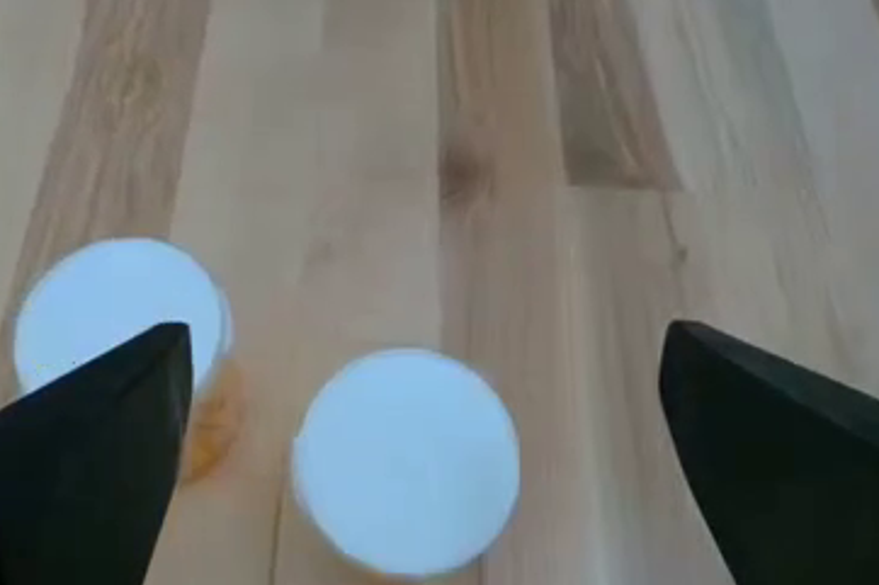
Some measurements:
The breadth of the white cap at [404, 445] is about 1.8 in.
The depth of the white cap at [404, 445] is 6.3 in.
